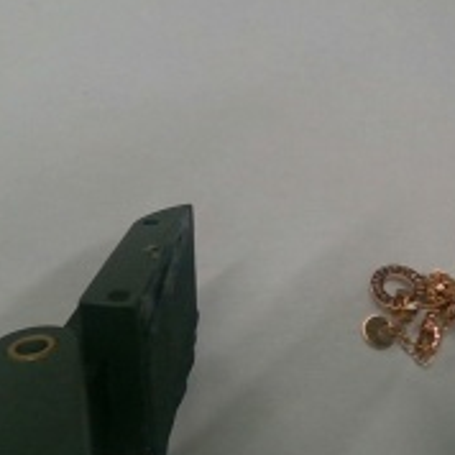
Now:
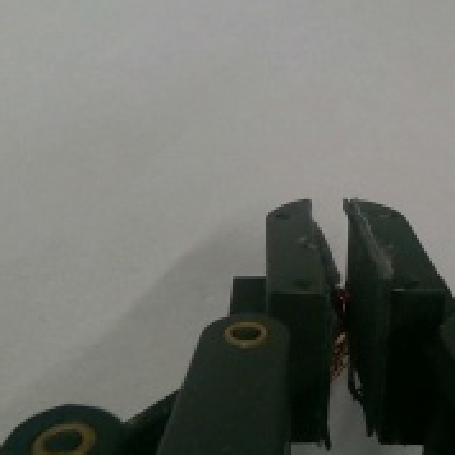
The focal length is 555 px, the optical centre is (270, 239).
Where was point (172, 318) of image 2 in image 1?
[313, 281]
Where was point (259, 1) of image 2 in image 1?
[382, 27]
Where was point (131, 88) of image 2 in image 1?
[275, 87]
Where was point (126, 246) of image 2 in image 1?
[273, 217]
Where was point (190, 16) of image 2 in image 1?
[323, 33]
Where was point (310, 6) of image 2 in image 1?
[426, 36]
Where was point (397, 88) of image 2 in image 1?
out of view
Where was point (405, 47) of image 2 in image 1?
out of view
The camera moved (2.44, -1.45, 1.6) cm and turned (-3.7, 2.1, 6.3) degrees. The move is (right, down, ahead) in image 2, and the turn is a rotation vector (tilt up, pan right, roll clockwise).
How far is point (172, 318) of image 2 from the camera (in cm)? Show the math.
Match in image 1: (313, 281)
Lens distortion: small
With the camera's turn undone = (313, 281) rotated by (3.7, -2.1, -6.3) degrees = (295, 241)
Shift in x = 295 − 172 = 123 px
Pixels from centre = 295 − 270 = 25 px
Depth = (focal length × move right − pixels from centre × move ahead) / shift = (555 × 2.44 − 25 × 1.6) / 123 = (1354.2 − 40) / 123 = 1314.2 / 123 = 10.7 cm
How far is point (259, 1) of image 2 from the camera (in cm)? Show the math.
Match in image 1: (382, 27)
Lens distortion: small
With the camera's turn undone = (382, 27) rotated by (3.7, -2.1, -6.3) degrees = (337, -24)
Shift in x = 337 − 259 = 78 px
Pixels from centre = 337 − 270 = 67 px
Depth = (focal length × move right − pixels from centre × move ahead) / shift = (555 × 2.44 − 67 × 1.6) / 78 = (1354.2 − 107.2) / 78 = 1247 / 78 = 16.0 cm
